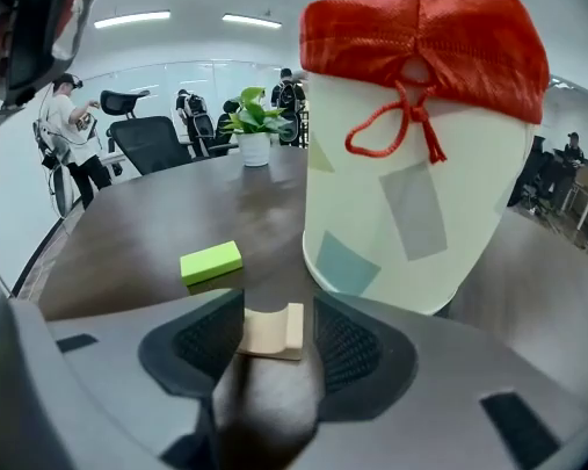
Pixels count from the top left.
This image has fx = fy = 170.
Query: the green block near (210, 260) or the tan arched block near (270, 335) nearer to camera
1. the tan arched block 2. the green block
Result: 1
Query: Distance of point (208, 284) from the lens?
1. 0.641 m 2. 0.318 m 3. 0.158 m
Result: 3
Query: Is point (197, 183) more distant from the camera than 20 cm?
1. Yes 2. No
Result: 1
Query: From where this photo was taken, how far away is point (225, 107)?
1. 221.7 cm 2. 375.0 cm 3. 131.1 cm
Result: 3
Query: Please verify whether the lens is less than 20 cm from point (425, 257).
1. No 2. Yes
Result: 2
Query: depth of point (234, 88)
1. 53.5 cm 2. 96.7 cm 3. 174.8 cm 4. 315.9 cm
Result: 4
